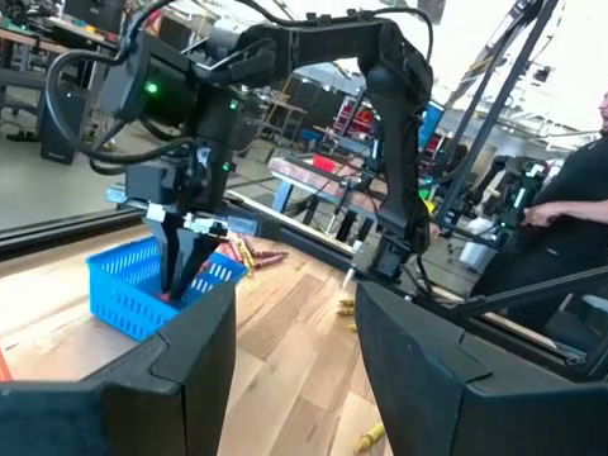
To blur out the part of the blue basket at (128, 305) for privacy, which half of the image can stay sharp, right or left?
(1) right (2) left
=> (1) right
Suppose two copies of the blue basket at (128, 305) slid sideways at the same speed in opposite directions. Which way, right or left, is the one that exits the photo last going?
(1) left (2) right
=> (2) right
